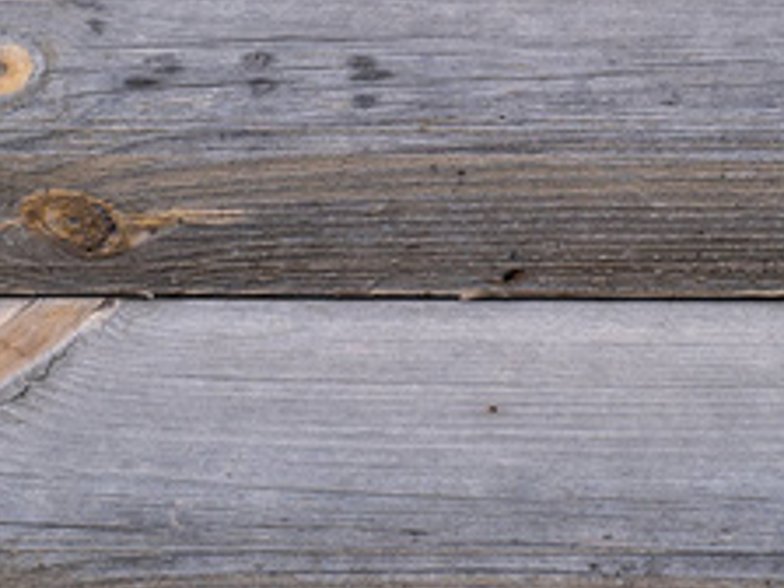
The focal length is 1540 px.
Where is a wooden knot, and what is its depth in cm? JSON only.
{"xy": [103, 222], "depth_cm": 51.8}
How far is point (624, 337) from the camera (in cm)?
52.3
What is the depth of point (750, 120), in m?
0.514
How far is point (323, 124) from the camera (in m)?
0.515
